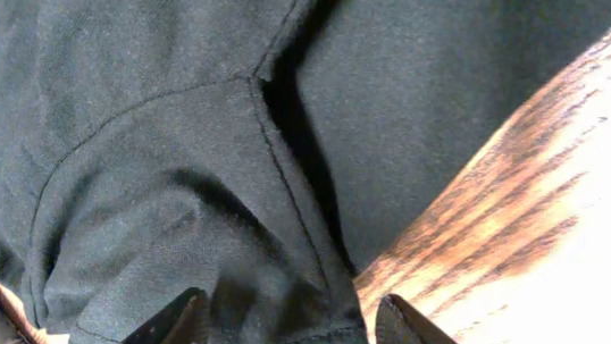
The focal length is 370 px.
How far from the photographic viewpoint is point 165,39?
9.0cm

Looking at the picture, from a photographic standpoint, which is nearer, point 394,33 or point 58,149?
point 394,33

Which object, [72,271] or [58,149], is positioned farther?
[72,271]

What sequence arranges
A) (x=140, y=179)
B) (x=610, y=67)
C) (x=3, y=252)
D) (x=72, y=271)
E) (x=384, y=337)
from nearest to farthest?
(x=610, y=67), (x=384, y=337), (x=140, y=179), (x=72, y=271), (x=3, y=252)

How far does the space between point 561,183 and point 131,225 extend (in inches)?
4.69

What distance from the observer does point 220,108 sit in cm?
9.1

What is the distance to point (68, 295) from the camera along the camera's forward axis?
0.15m

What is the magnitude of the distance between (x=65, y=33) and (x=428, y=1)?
9.7 cm

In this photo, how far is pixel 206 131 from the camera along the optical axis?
93 mm

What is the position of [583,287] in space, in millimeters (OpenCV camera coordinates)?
(65, 27, 86)

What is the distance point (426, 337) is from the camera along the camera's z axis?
6.8 cm

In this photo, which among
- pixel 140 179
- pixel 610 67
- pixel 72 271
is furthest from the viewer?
pixel 72 271

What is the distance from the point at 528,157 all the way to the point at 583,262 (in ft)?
0.09

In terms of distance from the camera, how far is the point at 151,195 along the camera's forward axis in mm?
110

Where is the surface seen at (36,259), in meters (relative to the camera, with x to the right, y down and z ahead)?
(-0.115, 0.037, 0.152)

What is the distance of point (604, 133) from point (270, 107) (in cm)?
7.0

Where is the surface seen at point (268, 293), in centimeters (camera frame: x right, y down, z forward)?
(-1.0, 3.3, 9.8)

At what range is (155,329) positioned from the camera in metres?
0.07

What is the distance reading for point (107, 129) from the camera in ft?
0.34

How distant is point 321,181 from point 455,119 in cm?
3.7

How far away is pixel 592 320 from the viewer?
0.289 ft

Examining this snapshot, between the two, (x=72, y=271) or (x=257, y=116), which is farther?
(x=72, y=271)

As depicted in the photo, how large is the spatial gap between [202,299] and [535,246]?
0.268 ft
